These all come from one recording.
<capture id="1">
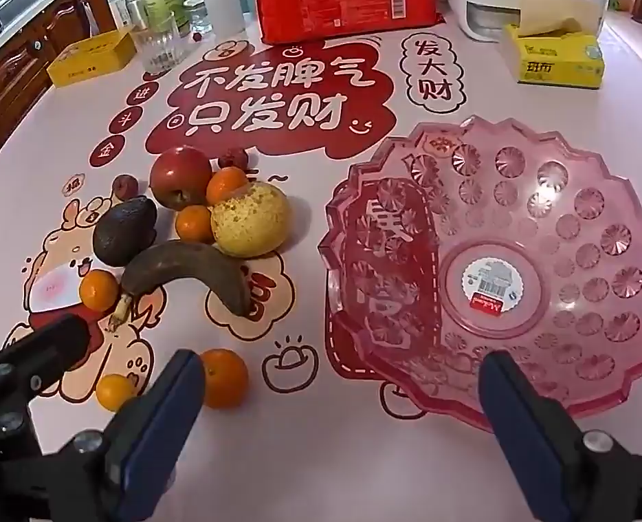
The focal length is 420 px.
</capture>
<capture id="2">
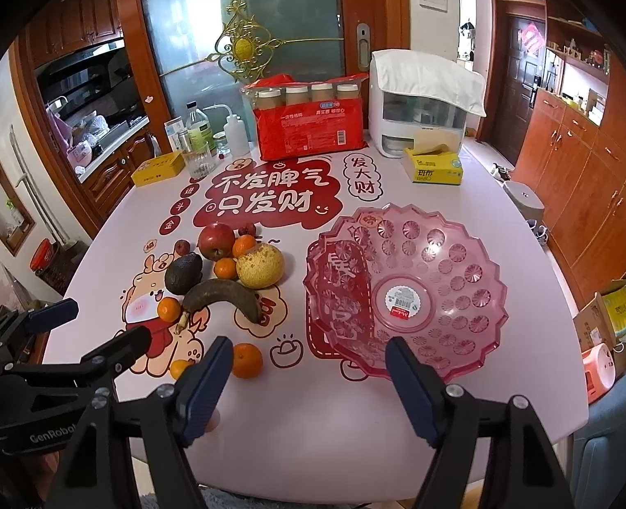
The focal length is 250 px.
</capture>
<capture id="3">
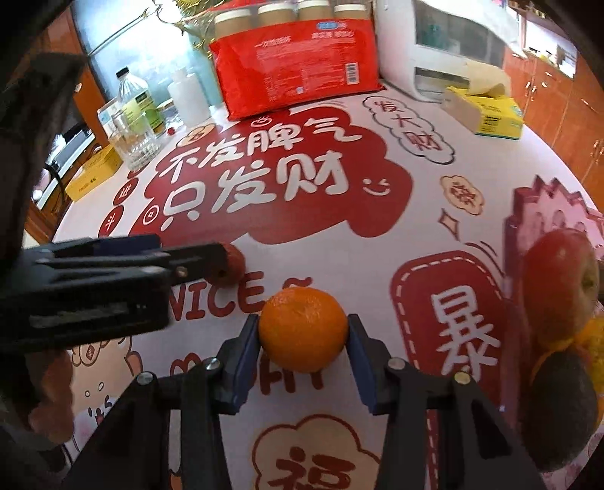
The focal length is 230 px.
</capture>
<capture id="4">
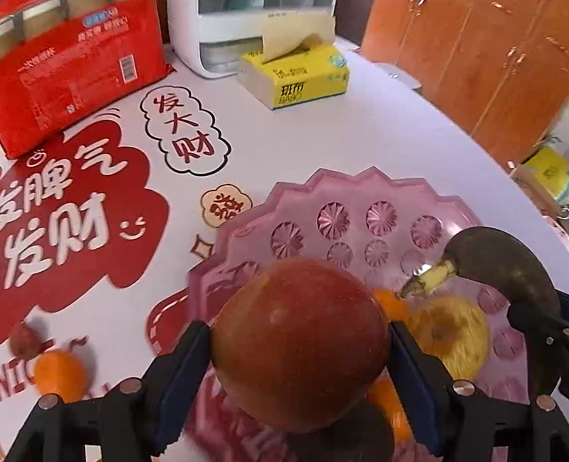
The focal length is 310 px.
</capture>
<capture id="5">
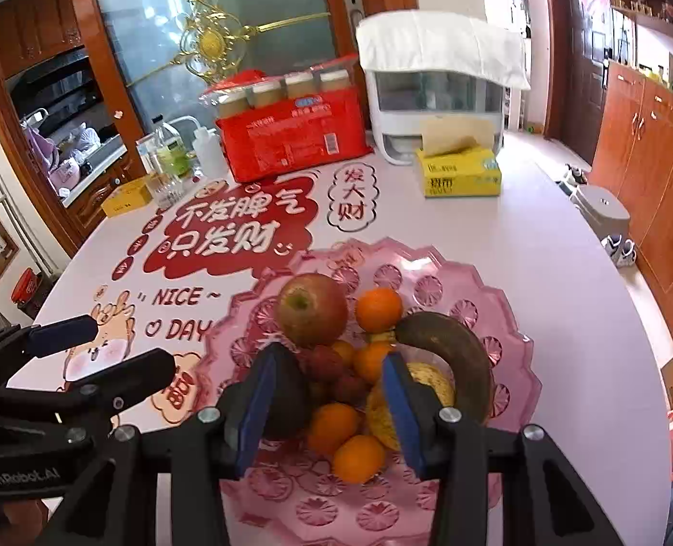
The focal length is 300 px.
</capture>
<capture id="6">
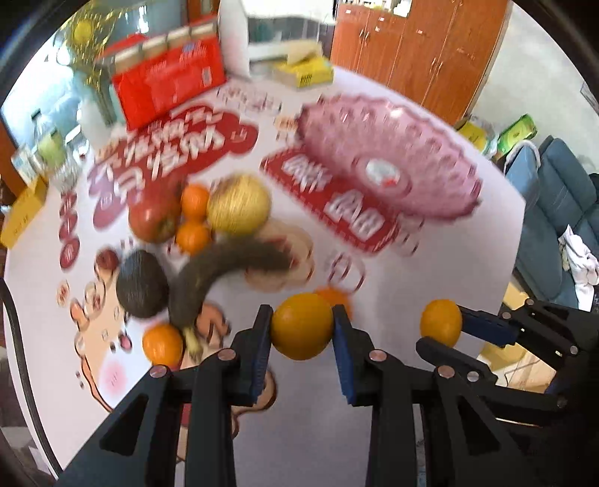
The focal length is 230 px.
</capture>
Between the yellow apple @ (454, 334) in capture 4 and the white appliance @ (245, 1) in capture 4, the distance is 18.0 inches.
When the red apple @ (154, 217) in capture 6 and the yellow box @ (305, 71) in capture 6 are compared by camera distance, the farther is the yellow box.
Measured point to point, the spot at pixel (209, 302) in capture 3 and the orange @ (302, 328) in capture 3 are 3.7 inches apart.
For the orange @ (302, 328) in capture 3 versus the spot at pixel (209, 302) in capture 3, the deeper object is the spot at pixel (209, 302) in capture 3.
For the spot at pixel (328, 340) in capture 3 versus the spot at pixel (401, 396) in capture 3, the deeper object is the spot at pixel (328, 340) in capture 3.
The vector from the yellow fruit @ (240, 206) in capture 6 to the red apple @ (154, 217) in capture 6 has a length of 3.7 inches.
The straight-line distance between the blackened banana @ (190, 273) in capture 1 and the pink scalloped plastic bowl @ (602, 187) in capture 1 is 14.7 inches.
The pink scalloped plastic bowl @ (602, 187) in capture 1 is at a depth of 12.0 inches.
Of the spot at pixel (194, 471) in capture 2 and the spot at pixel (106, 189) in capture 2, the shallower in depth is the spot at pixel (194, 471) in capture 2.
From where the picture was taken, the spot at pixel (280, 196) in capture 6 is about 11.2 inches away.
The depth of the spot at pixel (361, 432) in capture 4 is 5.1 inches.
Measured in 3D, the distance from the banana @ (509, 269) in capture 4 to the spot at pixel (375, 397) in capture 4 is 4.5 inches.
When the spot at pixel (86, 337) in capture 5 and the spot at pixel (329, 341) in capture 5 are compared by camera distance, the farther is the spot at pixel (329, 341) in capture 5.
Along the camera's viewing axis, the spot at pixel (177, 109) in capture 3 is 13.0 inches out.
